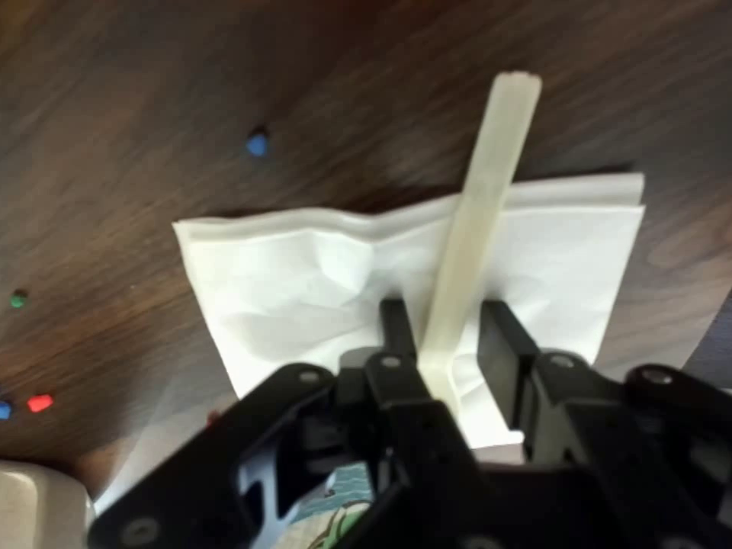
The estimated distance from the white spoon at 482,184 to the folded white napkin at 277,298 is 68 mm.
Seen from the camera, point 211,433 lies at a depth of 100 mm.
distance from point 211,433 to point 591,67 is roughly 110 mm
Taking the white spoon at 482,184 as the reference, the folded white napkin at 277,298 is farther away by 24 mm.
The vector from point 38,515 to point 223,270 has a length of 139 mm.
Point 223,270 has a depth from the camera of 159 mm.
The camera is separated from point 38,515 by 212 mm.
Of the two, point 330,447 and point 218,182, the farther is point 218,182.
